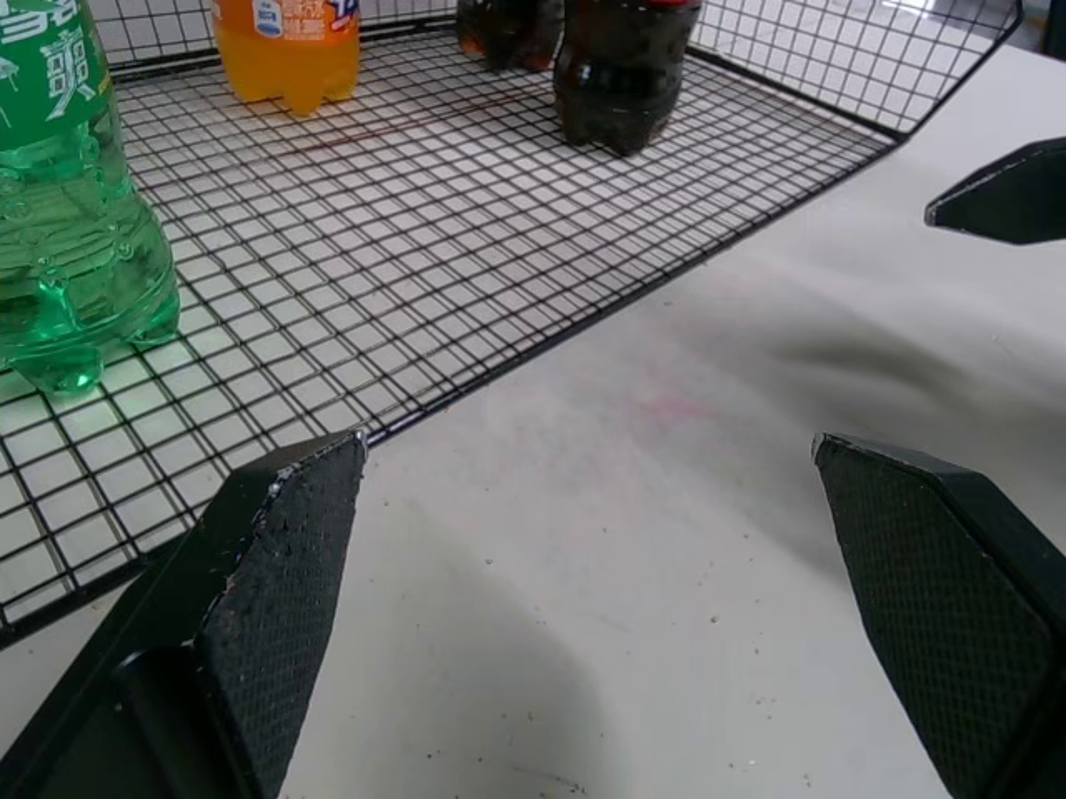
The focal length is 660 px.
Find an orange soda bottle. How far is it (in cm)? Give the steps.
Location: (290, 50)
Edges: (222, 57), (357, 57)
Span in the image = 357 - 222 = 135 px
Physical span ≈ 5.7 cm
Depth = focal length × physical span / span in the image = 660 × 5.7 / 135 = 27.9 cm
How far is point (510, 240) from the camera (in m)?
0.252
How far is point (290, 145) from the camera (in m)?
0.288
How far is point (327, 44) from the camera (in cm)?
27.9
